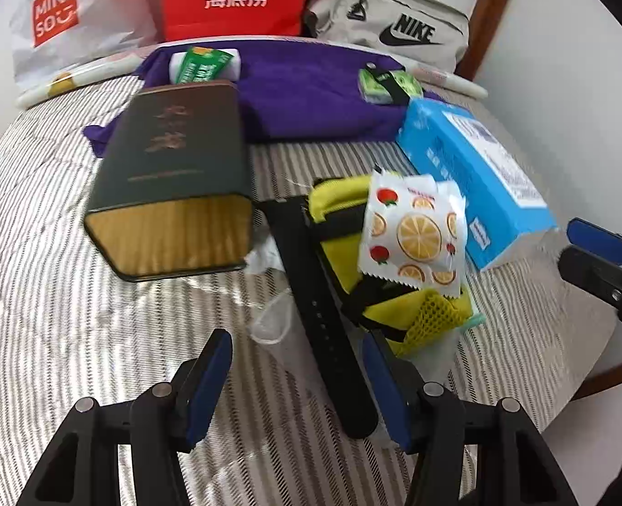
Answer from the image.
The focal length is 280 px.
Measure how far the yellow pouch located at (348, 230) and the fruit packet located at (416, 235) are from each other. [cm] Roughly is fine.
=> 4 cm
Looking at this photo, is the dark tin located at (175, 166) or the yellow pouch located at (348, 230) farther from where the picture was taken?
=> The yellow pouch
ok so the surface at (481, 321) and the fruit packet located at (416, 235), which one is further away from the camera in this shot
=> The surface at (481, 321)
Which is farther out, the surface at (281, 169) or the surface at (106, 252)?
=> The surface at (281, 169)
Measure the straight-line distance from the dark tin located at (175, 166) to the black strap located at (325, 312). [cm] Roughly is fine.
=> 10 cm
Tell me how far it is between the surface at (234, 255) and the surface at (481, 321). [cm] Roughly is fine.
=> 17 cm
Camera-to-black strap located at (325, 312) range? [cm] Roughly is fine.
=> 14 cm
